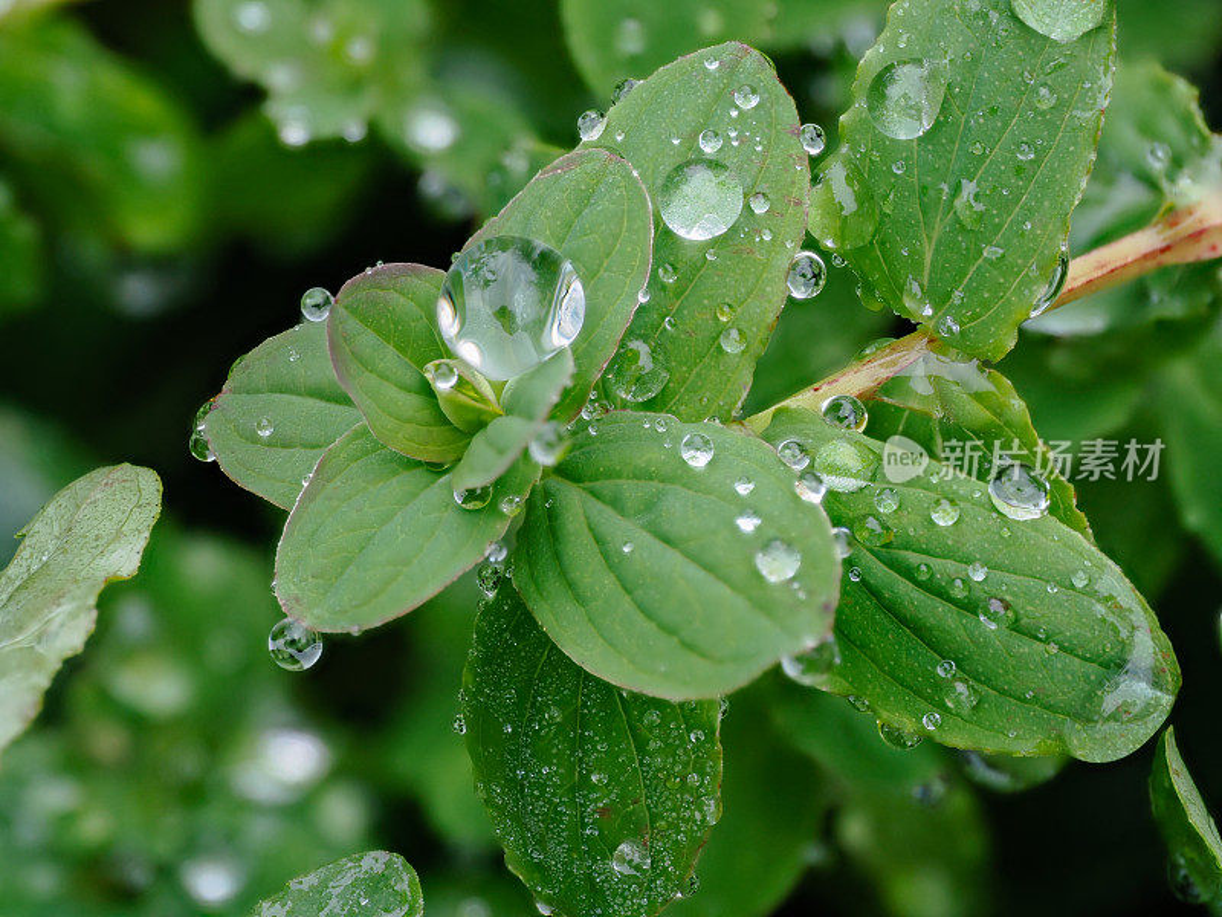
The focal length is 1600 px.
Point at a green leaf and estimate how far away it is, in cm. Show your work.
Location: (982, 615)
Endpoints: (766, 437), (1147, 737)
Apparent span = sqrt((1147 - 766)^2 + (737 - 437)^2) = 485 px
Actual span ≈ 1.8 cm
Depth = focal length * actual span / apparent span = 1600 * 1.8 / 485 = 5.9 cm
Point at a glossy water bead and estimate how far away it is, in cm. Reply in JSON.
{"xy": [510, 306], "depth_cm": 5.7}
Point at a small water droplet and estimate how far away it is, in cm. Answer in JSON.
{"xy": [700, 199], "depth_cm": 6.2}
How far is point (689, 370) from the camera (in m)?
0.062
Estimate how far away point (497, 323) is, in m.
0.057
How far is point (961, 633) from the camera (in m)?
0.059
